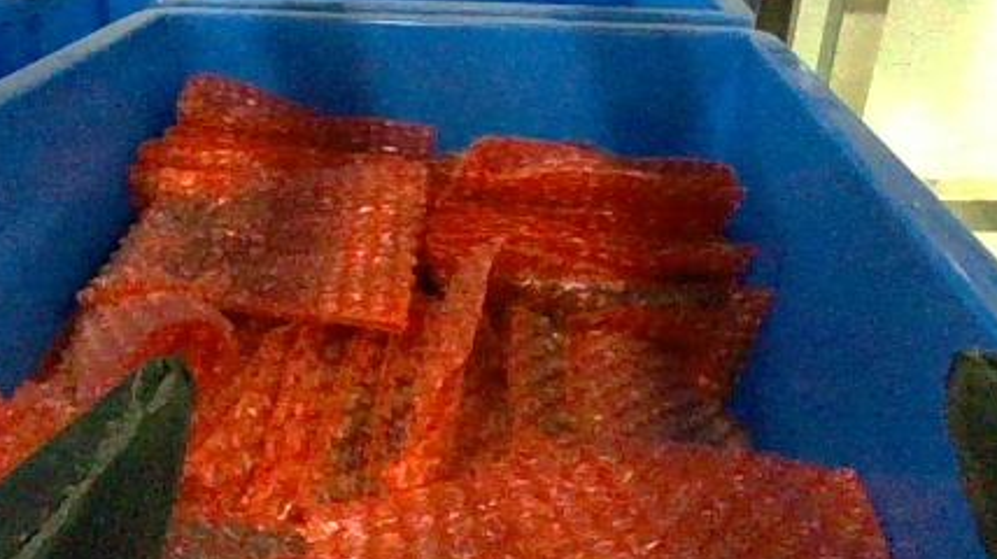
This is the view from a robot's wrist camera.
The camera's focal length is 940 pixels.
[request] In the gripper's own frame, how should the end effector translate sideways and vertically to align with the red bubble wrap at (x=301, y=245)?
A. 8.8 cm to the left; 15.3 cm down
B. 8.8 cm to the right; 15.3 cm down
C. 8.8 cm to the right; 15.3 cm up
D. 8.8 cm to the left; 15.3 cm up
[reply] A
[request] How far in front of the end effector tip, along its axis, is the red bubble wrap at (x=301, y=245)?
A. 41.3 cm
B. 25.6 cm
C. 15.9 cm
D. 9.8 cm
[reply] B
